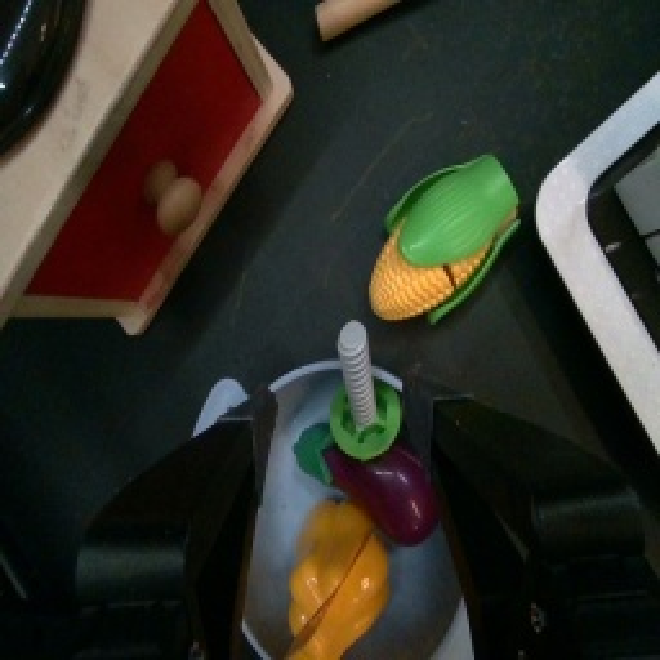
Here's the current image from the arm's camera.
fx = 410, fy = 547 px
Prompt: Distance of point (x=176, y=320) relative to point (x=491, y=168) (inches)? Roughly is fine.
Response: ~7 in

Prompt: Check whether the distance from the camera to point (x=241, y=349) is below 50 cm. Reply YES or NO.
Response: YES

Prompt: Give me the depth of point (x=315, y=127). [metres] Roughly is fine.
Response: 0.23 m from the camera.

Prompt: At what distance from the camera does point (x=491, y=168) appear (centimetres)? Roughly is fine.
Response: I'd estimate 19 cm.

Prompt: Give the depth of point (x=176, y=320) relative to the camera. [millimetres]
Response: Maybe 238 mm.

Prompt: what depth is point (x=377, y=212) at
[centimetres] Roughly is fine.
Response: Looks like 22 cm.

